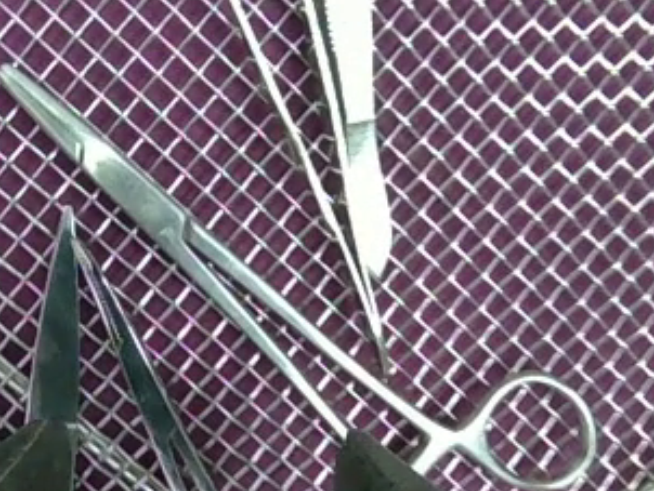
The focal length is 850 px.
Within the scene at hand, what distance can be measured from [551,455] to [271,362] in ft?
0.219

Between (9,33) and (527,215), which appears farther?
(527,215)

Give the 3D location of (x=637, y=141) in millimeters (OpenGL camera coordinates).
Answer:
(62, 20, -183)

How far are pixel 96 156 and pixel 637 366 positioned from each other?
0.123 meters

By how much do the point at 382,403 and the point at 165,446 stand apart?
0.152 ft

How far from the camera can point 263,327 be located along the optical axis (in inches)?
6.63

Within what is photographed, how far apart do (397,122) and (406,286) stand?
0.107 ft

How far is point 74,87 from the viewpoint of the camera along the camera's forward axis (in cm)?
15.6

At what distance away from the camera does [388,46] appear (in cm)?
17.0

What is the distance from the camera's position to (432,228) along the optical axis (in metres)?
0.176

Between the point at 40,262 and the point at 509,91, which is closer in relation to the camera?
the point at 40,262

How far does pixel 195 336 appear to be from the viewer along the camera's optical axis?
0.551ft

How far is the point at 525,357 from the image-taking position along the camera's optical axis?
0.185 metres

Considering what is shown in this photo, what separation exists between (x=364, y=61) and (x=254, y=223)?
0.120 feet

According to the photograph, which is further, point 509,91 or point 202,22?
point 509,91

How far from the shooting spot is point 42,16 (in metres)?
0.152

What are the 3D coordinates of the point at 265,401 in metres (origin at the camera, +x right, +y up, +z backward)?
(-0.013, -0.032, -0.174)

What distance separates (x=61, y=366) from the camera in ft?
0.516

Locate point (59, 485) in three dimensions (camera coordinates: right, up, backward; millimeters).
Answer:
(-41, -37, -125)

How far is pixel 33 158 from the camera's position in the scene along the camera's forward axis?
155 millimetres
